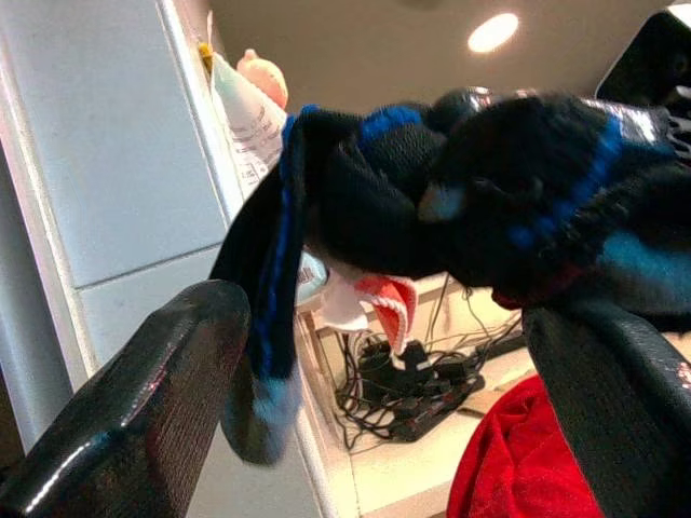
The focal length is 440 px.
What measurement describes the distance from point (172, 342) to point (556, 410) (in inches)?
2.88

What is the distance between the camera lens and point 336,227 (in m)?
0.099

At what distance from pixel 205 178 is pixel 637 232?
12.67 inches

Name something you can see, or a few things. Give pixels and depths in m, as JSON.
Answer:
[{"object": "dark garment", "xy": [454, 205], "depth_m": 0.083}]

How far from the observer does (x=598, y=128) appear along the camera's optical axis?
7.1cm

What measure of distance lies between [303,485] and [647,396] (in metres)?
0.340

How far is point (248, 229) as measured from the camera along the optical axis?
11.0 centimetres

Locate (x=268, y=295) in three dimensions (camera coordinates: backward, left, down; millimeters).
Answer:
(-105, 19, 9)

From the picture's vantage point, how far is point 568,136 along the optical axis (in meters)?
0.072

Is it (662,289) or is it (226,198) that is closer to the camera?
(662,289)

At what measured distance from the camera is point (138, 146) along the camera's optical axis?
1.152 feet

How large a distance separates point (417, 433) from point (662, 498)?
79.0 centimetres

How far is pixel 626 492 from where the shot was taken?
0.066 metres

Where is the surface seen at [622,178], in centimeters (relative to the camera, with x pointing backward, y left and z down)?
(-7.5, -4.7, -1.4)

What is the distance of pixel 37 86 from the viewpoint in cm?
35.3

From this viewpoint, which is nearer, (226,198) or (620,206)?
(620,206)

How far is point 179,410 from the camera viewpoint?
0.066m
